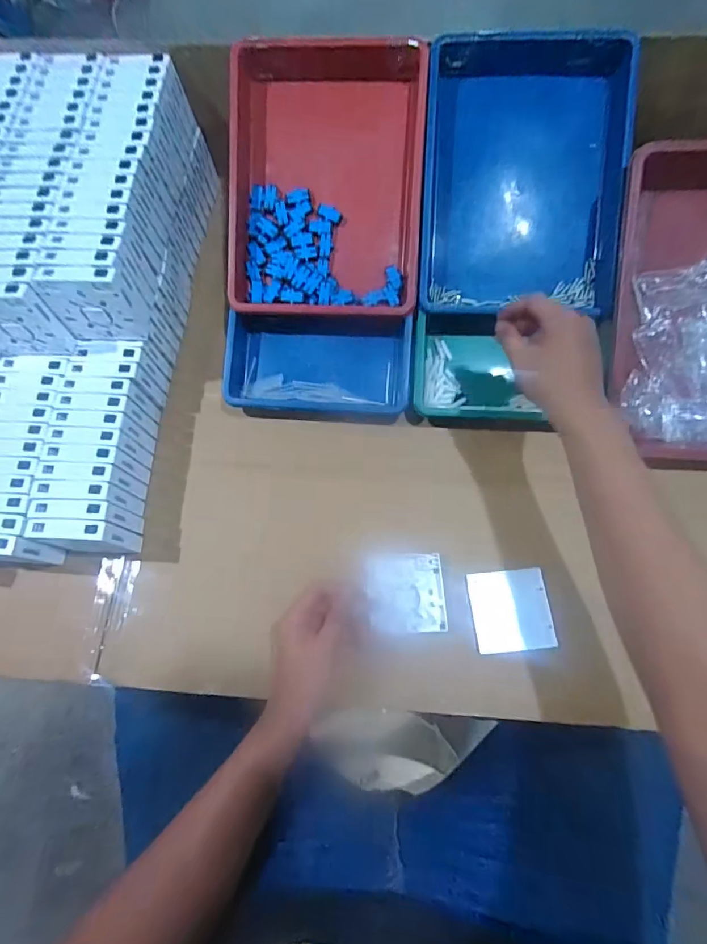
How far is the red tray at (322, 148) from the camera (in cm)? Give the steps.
Endpoints: (327, 39), (327, 316)
Actual size ≈ 34.7 cm
Apparent size = 316 - 39 = 277 px
Focal length ≈ 440 px
Depth = focal length · actual size / apparent size = 440 · 34.7 / 277 = 55.1 cm
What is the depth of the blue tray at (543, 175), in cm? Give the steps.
Endpoints: (491, 33), (491, 313)
Actual size ≈ 34.5 cm
Apparent size = 313 - 33 = 280 px
Depth = focal length · actual size / apparent size = 440 · 34.5 / 280 = 54.2 cm
